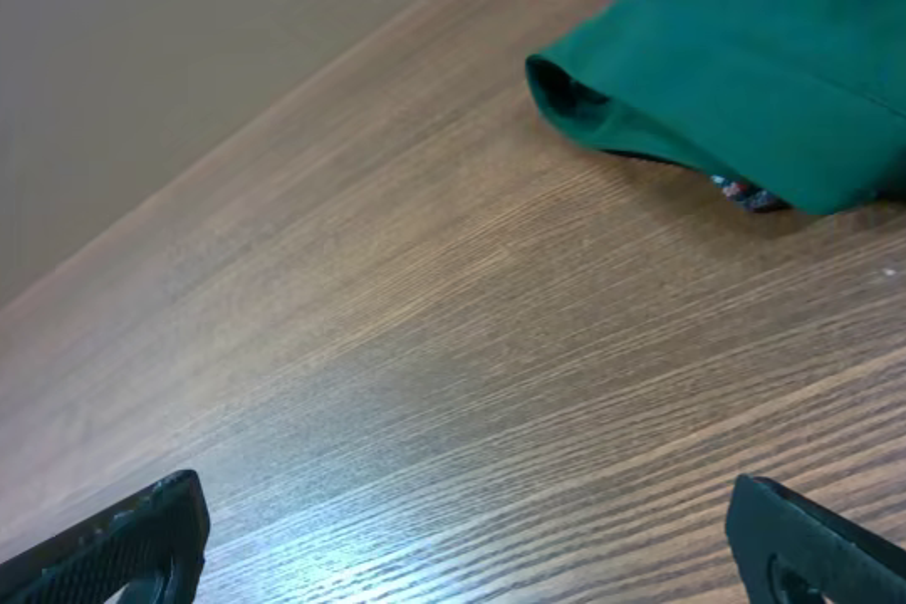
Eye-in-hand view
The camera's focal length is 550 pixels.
up-down alignment to the green cloth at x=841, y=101, tool frame	57 millimetres up.
the green cloth sideways correction	122 millimetres right.
the green cloth along-axis offset from the jaw tips	124 millimetres.
